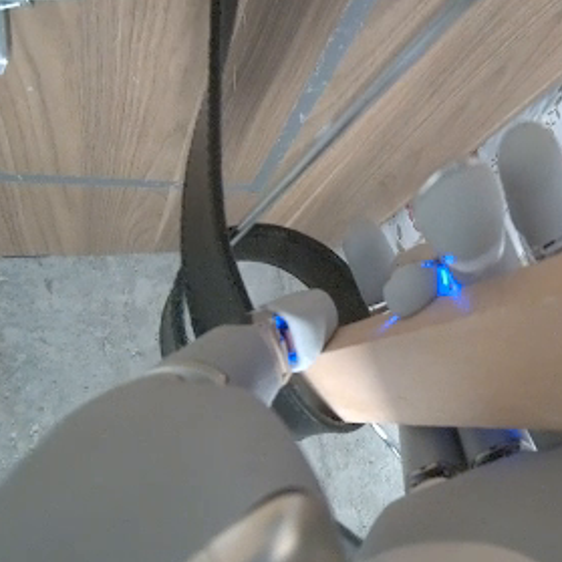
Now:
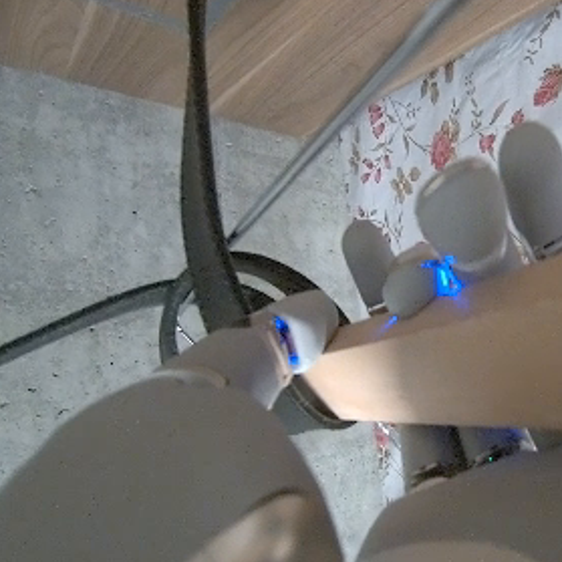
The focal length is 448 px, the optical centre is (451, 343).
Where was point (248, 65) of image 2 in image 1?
[300, 202]
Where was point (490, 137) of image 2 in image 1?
hidden
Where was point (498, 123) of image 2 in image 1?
hidden
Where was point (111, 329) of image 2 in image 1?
hidden
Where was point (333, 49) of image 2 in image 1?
[370, 169]
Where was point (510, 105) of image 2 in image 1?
hidden
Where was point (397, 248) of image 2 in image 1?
hidden
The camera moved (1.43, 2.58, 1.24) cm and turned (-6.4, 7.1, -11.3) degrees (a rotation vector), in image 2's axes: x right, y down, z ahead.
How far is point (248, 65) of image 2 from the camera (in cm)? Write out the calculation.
Same point in image 1: (300, 202)
Lens distortion: small, but non-square pixels can throw off triangulation
Depth by eye: about 57.4 cm
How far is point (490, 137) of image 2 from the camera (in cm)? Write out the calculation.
Same point in image 1: hidden, so can't triangulate
Depth by eye: about 57.4 cm
